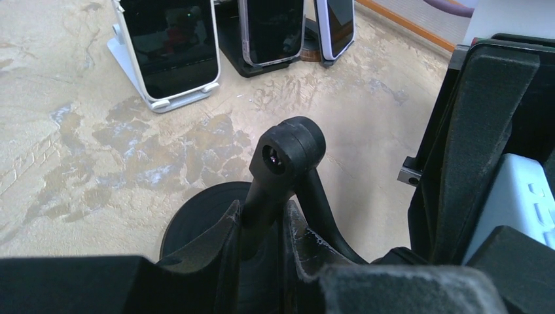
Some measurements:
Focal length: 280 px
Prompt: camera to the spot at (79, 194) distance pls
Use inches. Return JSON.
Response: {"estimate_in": 8.2}

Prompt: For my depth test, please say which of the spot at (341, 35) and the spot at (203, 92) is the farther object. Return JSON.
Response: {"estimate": "spot at (341, 35)"}

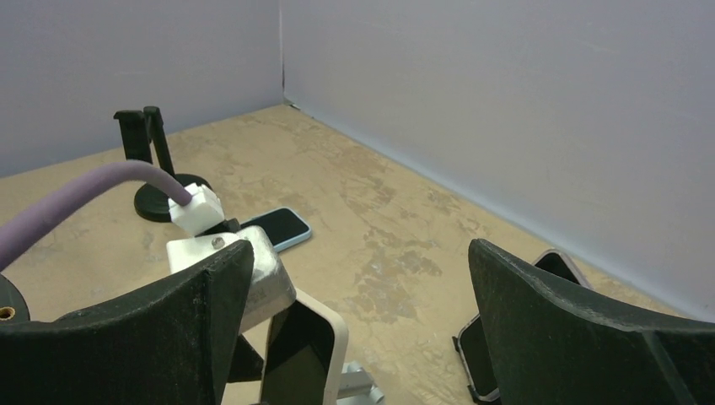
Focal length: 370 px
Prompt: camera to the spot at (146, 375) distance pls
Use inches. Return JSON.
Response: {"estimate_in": 3.0}

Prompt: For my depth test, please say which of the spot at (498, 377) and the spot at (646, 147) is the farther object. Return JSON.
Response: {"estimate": "spot at (646, 147)"}

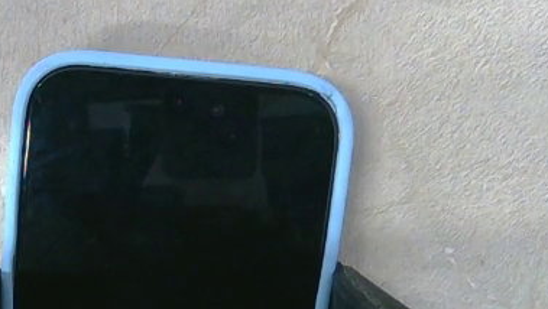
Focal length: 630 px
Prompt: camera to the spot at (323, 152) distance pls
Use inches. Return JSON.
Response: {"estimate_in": 5.6}

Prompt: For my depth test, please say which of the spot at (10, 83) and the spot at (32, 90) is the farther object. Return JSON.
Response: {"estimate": "spot at (10, 83)"}

